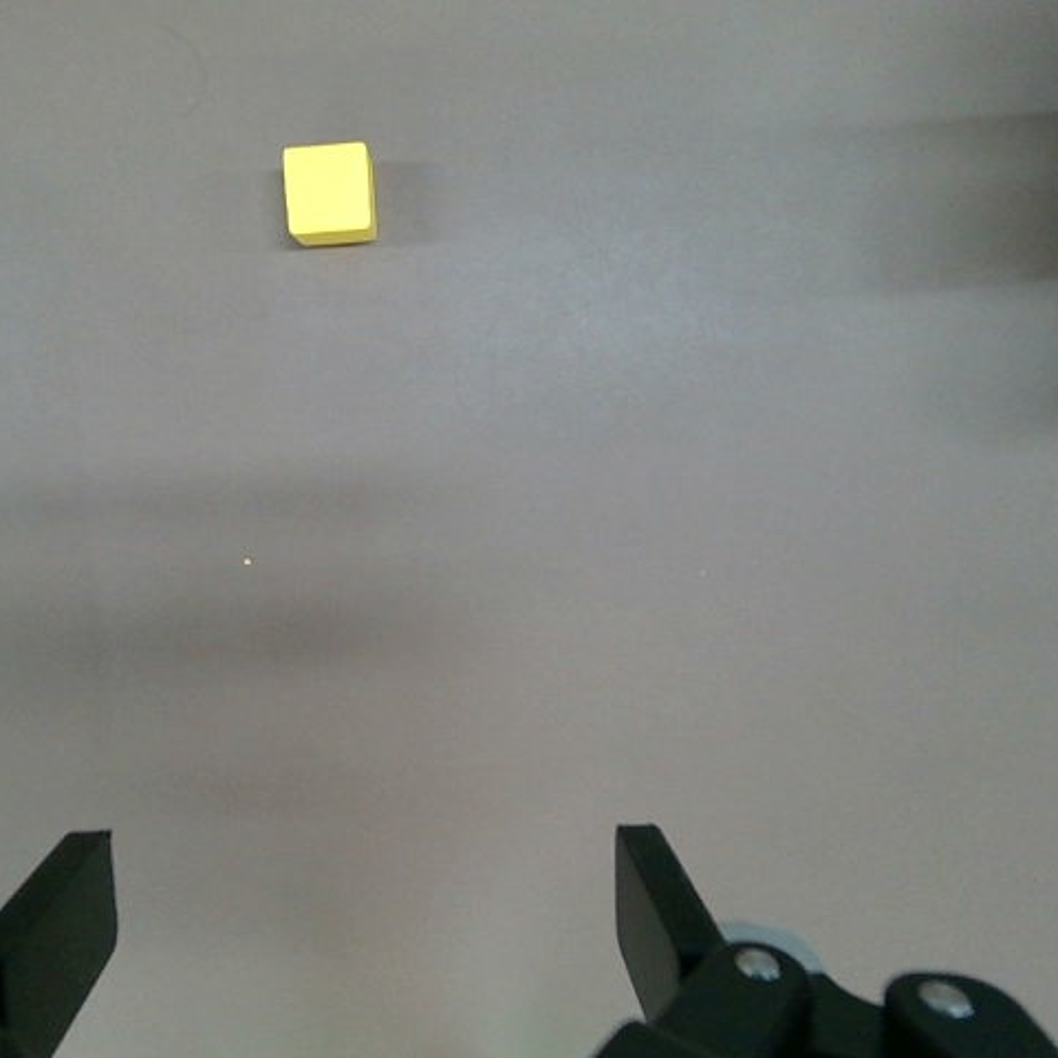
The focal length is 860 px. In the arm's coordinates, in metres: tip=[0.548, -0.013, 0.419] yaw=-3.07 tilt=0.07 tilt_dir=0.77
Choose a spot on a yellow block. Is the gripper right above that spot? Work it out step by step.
Yellow block: at (331, 197)
Spot straight below the gripper: (434, 519)
Offset right in the picture ≈ -0.057 m
Offset up in the picture ≈ 0.200 m
Picture right, in the arm's axes = (cos(yaw), sin(yaw)) = (cos(-3.07), sin(-3.07)) = (-0.997, -0.072)
Picture up, in the arm's axes = (-sin(yaw), cos(yaw)) = (0.072, -0.997)
Move = offset right × picture right + offset up × picture up = -0.057 × (-0.997, -0.072) + 0.200 × (0.072, -0.997) = (0.071, -0.195) m
New position = tip + move = (0.548, -0.013) + (0.071, -0.195) = (0.619, -0.208) m
Length of the move = √(0.071² + (-0.195)²) = 0.208 m
Lined up (within 0.02 m)? 0.208 ≥ 0.02, so no
